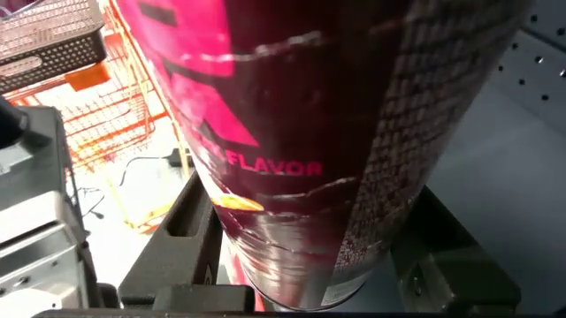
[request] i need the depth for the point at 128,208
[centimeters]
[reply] The point at 128,208 sits about 126.4 centimeters away.
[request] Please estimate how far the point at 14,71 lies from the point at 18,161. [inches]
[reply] It comes to 9.9 inches.
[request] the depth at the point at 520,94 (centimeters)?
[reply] Estimated at 28.6 centimeters.
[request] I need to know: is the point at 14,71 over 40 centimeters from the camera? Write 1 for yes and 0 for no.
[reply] 1
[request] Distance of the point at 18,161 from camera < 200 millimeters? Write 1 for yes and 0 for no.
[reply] 0
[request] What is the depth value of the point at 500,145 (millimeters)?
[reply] The depth is 272 millimeters.
